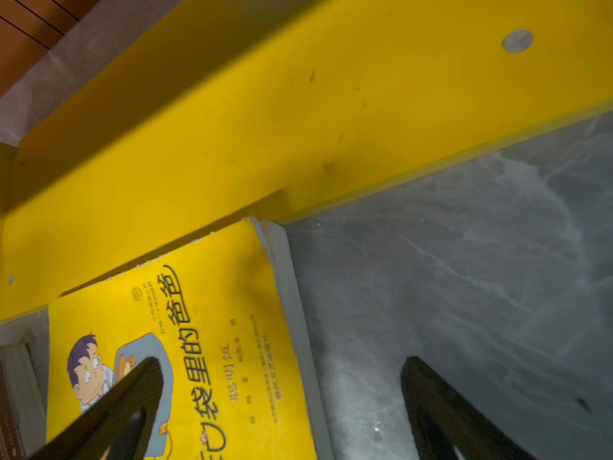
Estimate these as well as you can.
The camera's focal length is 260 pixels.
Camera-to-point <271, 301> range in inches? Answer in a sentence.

In this image, the depth of point <271, 301> is roughly 4.9 inches.

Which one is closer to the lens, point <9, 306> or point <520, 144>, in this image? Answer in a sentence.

For point <9, 306> versus point <520, 144>, closer to the camera is point <520, 144>.

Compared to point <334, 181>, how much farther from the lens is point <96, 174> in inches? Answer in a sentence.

The difference in camera distance, point <96, 174> minus point <334, 181>, is 3.0 inches.

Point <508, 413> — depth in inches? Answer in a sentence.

The picture puts point <508, 413> at a depth of 4.2 inches.

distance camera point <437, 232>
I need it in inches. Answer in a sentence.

The distance from the camera to point <437, 232> comes out to 4.9 inches.

